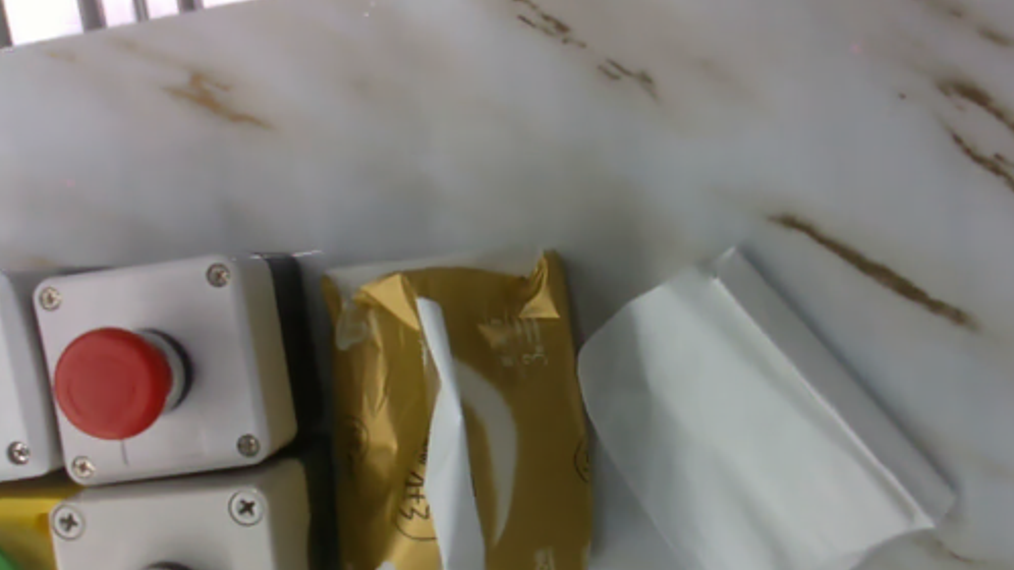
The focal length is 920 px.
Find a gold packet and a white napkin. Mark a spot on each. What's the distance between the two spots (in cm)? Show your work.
Gold packet: pixel (503, 298), depth ≈ 32.3 cm
White napkin: pixel (774, 471), depth ≈ 35.8 cm
Gap across the image ≈ 12.3 cm
Depth gap = 35.8 − 32.3 = 3.5 cm
Distance = √(gap across the image² + depth gap²) = √(12.3² + 3.5²) = 12.8 cm
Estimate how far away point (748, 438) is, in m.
0.357
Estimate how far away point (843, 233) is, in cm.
35.5
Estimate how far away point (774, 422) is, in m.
0.352
